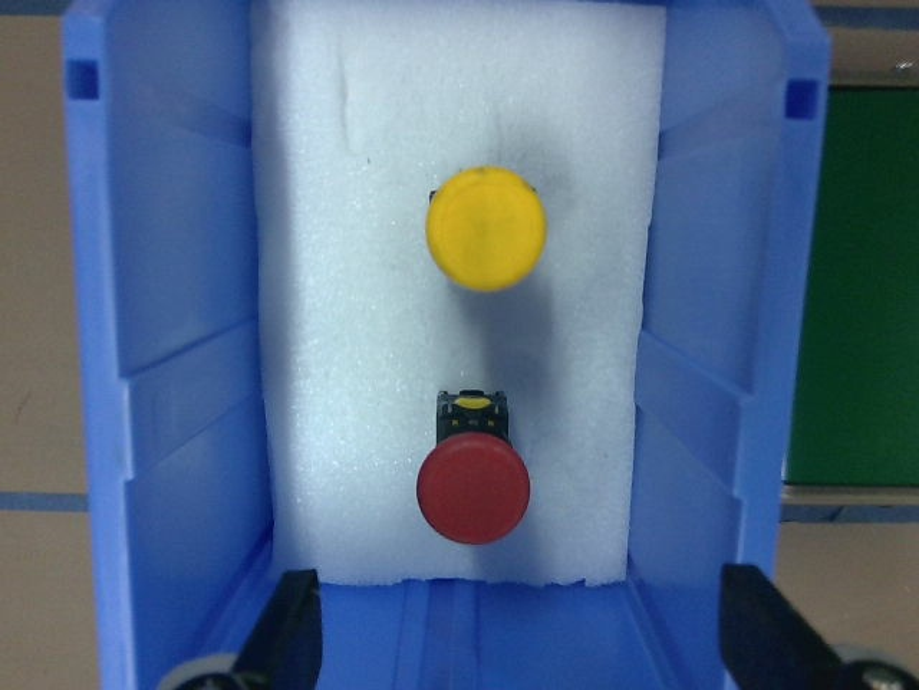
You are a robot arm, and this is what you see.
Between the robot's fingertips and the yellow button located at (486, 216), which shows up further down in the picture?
the robot's fingertips
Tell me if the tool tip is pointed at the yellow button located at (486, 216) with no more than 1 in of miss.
no
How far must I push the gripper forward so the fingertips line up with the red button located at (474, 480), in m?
0.067 m
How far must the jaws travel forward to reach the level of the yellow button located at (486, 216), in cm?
5.8 cm
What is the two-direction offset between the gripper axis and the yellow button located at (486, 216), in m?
left by 0.005 m, up by 0.093 m
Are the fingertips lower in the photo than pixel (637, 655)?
no
